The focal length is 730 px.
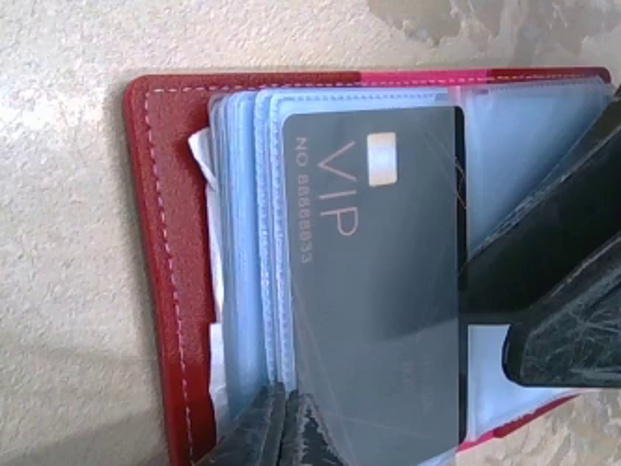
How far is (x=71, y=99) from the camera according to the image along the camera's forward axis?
13.0cm

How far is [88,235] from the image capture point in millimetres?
132

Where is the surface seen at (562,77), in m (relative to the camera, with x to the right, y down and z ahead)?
(0.079, -0.048, 0.229)

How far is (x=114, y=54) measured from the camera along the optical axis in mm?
135

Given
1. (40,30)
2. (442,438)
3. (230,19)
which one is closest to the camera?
(40,30)

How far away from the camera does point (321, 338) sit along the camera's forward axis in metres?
0.150

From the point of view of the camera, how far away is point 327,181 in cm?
14.8

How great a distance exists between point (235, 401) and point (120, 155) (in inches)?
2.09

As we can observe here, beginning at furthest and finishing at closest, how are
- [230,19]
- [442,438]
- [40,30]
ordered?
[442,438] → [230,19] → [40,30]

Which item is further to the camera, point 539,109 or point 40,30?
point 539,109

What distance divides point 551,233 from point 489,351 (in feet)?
0.116

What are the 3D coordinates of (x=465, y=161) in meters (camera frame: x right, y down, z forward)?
(0.038, -0.017, 0.178)

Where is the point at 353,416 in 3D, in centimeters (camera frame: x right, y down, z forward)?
(0.9, 4.0, 15.7)

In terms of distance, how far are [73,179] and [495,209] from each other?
0.107 meters

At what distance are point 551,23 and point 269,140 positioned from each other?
136 mm

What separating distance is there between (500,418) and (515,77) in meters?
0.099

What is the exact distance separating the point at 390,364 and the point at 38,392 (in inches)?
3.01

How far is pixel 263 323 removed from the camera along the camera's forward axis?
14.3 centimetres

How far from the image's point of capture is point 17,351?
12.3 cm

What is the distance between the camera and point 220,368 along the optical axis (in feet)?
0.476

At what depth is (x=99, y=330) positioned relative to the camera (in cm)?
13.3

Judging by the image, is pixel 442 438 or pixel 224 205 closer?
pixel 224 205

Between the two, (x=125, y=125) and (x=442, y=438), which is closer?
(x=125, y=125)
